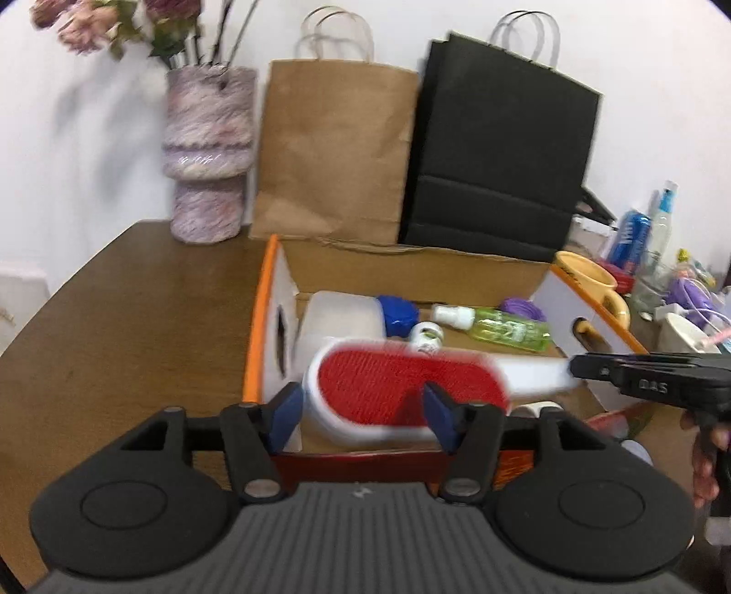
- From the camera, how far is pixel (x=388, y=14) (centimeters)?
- About 36.4 centimeters.
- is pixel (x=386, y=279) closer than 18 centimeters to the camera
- No.
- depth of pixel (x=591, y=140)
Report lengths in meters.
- About 0.370 meters.
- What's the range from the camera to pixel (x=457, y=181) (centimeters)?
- About 41.0 centimeters.
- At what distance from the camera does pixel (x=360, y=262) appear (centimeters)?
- About 33.9 centimeters.
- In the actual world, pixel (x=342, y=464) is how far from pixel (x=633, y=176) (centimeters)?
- About 76.4 centimeters.
